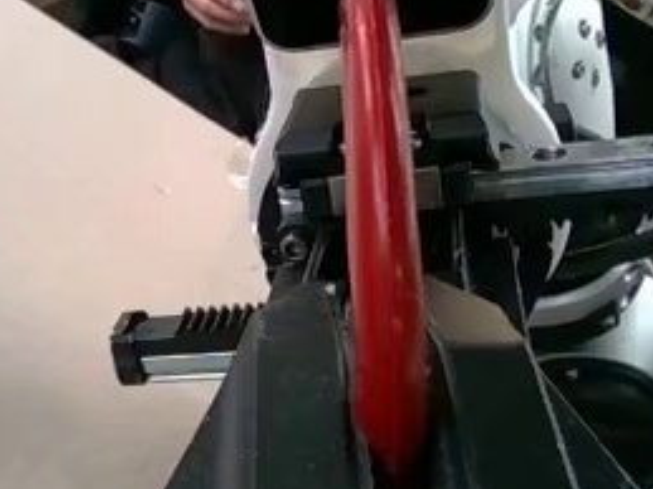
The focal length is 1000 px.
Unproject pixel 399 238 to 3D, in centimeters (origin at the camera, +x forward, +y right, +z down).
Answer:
(7.4, 0.5, 0.0)

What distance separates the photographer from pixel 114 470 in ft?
1.038

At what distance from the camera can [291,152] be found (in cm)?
16.7

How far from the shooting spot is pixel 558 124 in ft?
0.849

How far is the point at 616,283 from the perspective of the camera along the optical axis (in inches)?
11.96

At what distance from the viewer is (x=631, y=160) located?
0.535 feet

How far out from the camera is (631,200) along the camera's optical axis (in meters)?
0.162

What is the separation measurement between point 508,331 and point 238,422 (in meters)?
0.023

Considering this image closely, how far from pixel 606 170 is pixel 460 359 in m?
0.097

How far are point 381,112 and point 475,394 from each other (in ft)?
0.072

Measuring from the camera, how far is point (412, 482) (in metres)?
0.070

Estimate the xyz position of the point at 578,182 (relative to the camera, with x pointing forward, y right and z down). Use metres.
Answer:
(0.162, 0.040, -0.010)

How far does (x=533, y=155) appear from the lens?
0.171m

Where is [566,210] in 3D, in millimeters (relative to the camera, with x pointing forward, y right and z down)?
(163, 38, -5)

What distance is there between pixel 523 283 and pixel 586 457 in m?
0.104

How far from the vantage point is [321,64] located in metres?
0.180

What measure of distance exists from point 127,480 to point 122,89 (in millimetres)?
331

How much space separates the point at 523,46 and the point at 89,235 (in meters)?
0.241
